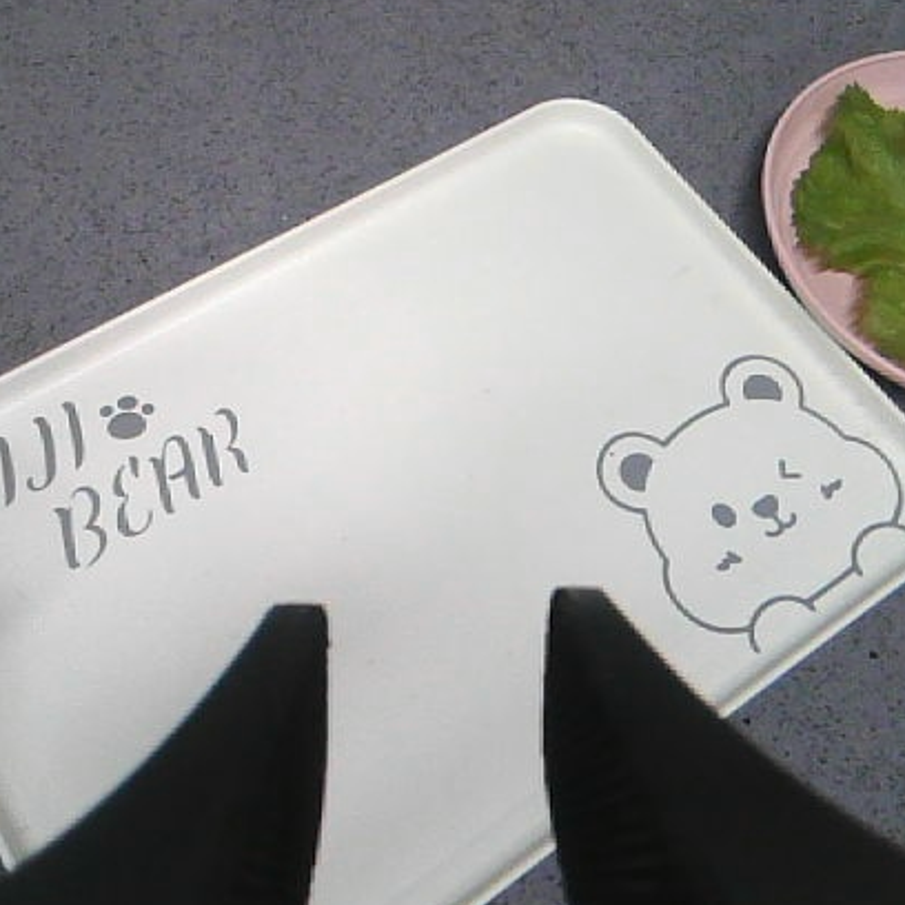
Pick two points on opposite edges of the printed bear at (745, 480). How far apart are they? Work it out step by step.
Physical size ≈ 8.6 cm
Opposite edges: (697, 413), (826, 593)
Size in pixels = √((826 - 697)² + (593 - 413)²) = 221 px
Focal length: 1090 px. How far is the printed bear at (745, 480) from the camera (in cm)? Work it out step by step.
Depth = focal length × physical size / size in pixels = 1090 × 8.6 / 221 = 42.4 cm
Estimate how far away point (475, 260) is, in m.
0.480
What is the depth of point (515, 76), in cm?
53.4
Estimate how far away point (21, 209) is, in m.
0.482
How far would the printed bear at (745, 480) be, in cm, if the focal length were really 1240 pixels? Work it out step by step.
Depth = focal length × physical size / size in pixels = 1240 × 8.6 / 221 = 48.3 cm
